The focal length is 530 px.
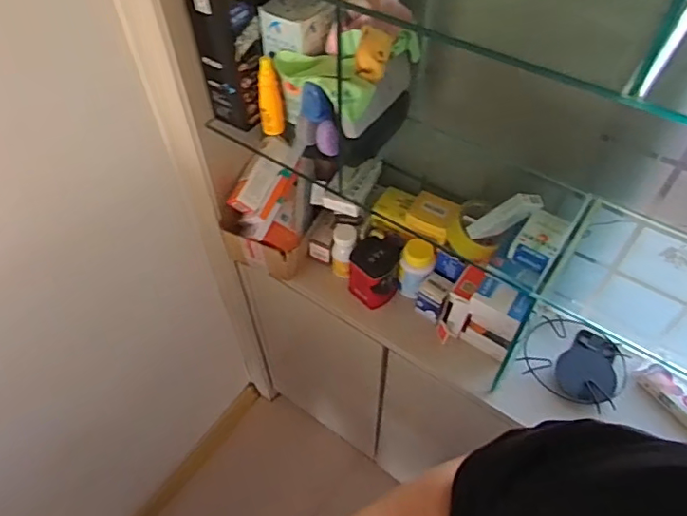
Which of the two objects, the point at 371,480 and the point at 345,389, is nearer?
the point at 345,389

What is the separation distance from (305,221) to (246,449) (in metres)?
1.227

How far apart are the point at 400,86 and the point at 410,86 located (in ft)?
0.059

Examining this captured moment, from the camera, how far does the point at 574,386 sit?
2.652 ft

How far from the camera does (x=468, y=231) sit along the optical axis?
2.677 feet

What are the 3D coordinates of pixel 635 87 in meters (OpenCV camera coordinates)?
(0.228, -0.133, 0.415)

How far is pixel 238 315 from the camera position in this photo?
4.092 feet

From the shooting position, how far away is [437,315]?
0.872 metres

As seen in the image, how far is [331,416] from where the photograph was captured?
54.46 inches

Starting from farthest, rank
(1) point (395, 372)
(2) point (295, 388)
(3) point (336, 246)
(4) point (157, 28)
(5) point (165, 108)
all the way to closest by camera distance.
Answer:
(2) point (295, 388)
(1) point (395, 372)
(3) point (336, 246)
(5) point (165, 108)
(4) point (157, 28)

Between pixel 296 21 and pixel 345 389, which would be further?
pixel 345 389

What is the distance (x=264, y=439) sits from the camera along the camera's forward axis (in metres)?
1.891

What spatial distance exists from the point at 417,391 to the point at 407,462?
263 millimetres

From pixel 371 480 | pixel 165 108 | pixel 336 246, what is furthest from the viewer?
pixel 371 480

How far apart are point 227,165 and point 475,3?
49.2cm

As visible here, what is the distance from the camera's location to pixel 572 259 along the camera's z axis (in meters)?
0.814

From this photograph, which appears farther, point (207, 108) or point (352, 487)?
point (352, 487)

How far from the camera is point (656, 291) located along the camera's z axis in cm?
76.4

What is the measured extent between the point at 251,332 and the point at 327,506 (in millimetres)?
919

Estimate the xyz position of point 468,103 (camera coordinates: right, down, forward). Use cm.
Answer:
(18.8, -23.4, 79.7)

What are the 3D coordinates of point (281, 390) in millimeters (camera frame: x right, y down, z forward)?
(-172, 360, 1467)

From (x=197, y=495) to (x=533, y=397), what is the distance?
1361 mm

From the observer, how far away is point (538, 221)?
76.3 centimetres
